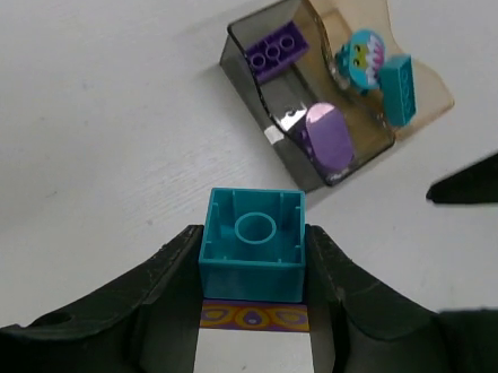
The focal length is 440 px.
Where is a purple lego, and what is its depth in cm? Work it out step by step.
Position in the image: (278, 50)
Edges: (266, 37), (285, 67)
Apparent size = sqrt((285 - 266)^2 + (67 - 37)^2) = 36 px
Actual size: about 3.5 cm
Distance from the camera = focal length * actual size / apparent size = 440 * 3.5 / 36 = 42.8 cm
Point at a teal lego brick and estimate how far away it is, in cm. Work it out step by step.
Position in the image: (252, 259)
Edges: (250, 299), (255, 190)
Apparent size = sqrt((255 - 250)^2 + (299 - 190)^2) = 109 px
Actual size: about 3.5 cm
Distance from the camera = focal length * actual size / apparent size = 440 * 3.5 / 109 = 14.1 cm
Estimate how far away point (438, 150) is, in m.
0.475
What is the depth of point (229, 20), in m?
0.432
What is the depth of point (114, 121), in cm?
38.2
